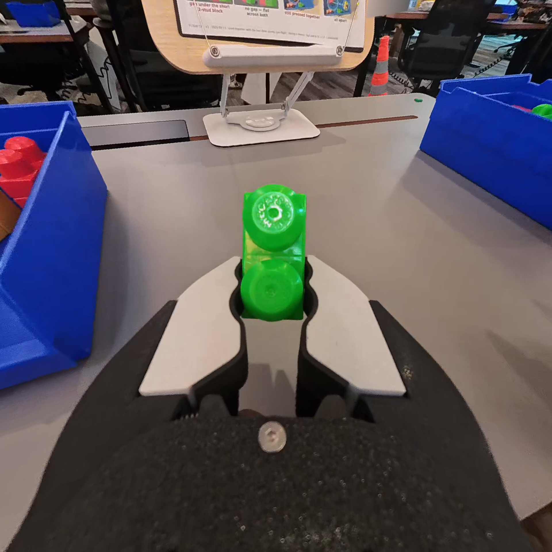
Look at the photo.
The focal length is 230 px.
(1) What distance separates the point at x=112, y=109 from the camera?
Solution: Its depth is about 2015 millimetres.
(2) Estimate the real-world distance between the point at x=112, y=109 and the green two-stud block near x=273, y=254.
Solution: Roughly 2777 millimetres.
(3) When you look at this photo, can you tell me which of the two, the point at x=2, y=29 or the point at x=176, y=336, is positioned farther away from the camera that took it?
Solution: Probably the point at x=2, y=29.
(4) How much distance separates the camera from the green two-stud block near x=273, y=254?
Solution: It's roughly 108 millimetres from the lens.
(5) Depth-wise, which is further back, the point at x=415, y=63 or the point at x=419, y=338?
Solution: The point at x=415, y=63 is farther.
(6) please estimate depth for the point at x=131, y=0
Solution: The point at x=131, y=0 sits about 1022 millimetres away.
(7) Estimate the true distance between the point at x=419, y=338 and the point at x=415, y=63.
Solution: That's roughly 3001 millimetres.
